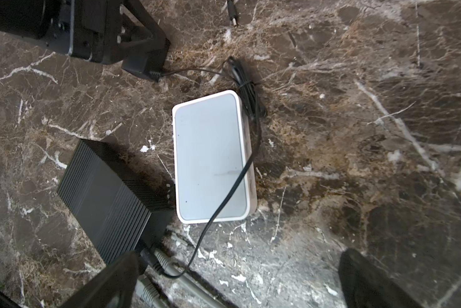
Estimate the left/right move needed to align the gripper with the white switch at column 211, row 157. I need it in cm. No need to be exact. 2 cm to the left
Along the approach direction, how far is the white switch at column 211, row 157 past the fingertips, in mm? 96 mm
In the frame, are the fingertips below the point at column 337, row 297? no
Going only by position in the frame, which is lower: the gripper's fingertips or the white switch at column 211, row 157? the gripper's fingertips
